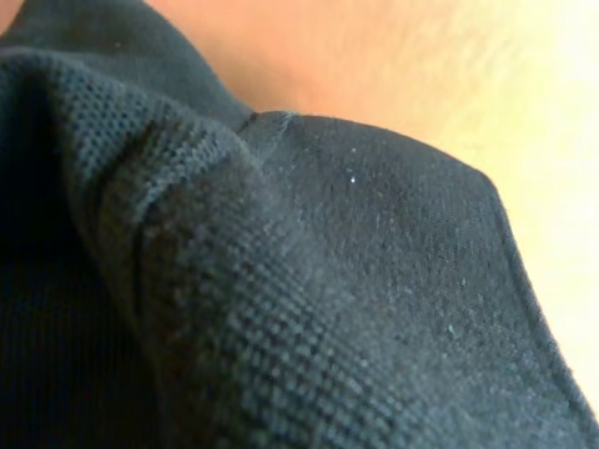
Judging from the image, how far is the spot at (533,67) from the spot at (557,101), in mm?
The spot at (533,67) and the spot at (557,101) sit about 22 millimetres from each other.

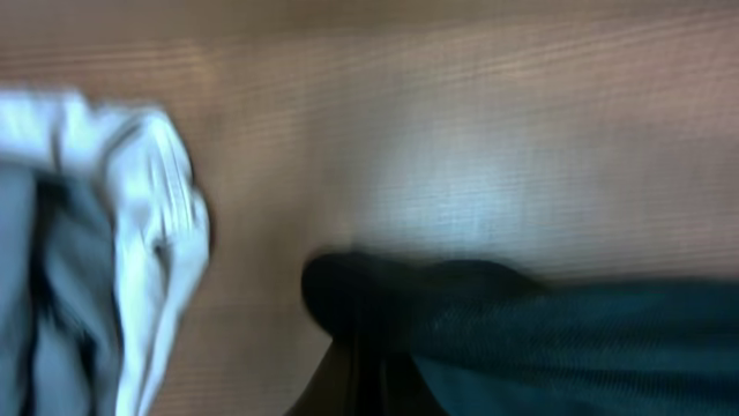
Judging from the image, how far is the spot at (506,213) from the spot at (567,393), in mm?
The spot at (506,213) and the spot at (567,393) sit about 100 millimetres from each other.

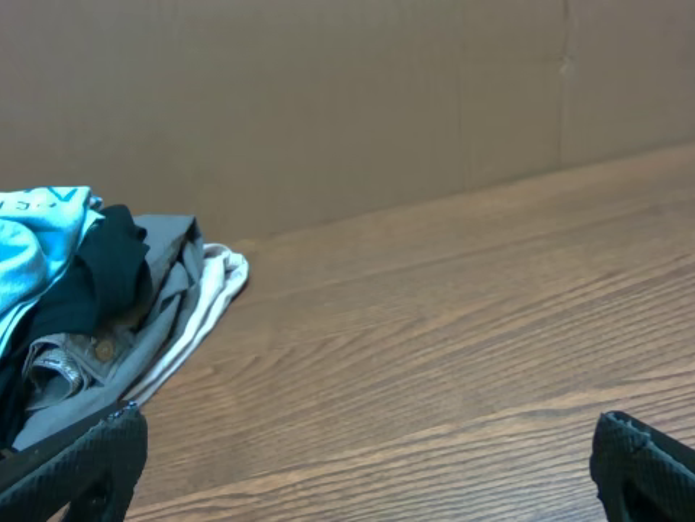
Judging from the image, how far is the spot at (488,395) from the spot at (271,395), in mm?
The spot at (488,395) and the spot at (271,395) sit about 161 millimetres from each other.

